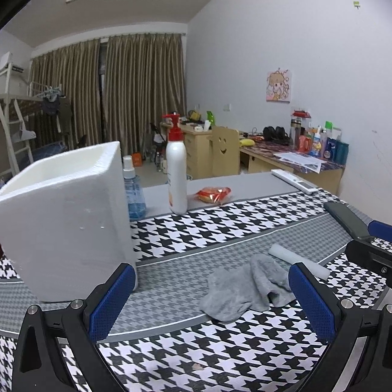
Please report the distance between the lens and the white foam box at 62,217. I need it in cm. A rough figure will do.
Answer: 14
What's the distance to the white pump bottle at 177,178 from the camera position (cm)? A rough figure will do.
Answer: 34
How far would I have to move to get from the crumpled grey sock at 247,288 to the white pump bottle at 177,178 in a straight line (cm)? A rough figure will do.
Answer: 22
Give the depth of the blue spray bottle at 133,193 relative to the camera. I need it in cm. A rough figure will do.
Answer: 34
